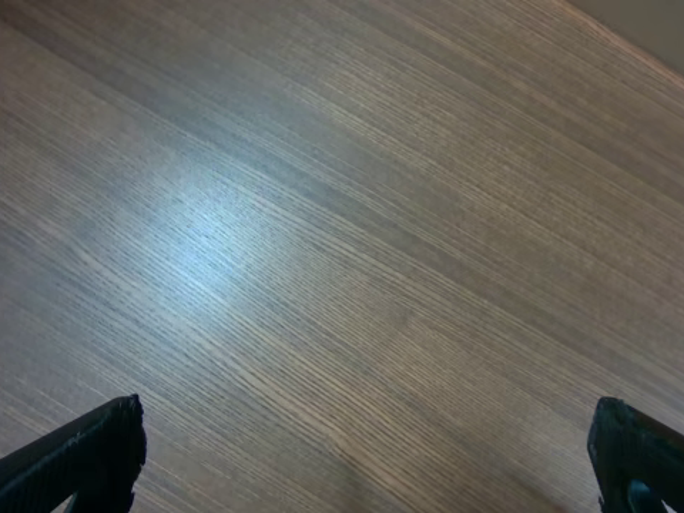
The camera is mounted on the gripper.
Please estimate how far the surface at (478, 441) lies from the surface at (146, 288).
Estimated: 9.2 in.
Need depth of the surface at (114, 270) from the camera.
Looks like 12.1 in.
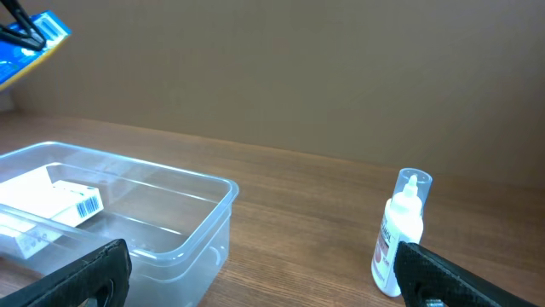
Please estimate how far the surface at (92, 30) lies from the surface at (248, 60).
Estimated: 16.5 in.
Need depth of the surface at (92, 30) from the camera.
Looks like 27.0 in.
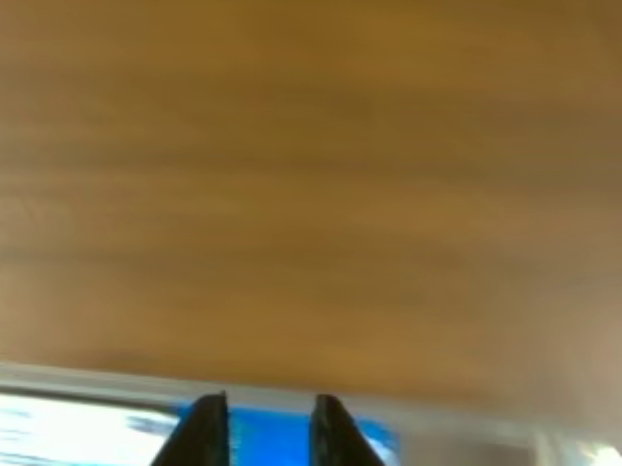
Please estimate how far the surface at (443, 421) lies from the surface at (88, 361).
Estimated: 6.3 in.
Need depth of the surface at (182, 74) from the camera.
Looks like 12.4 in.
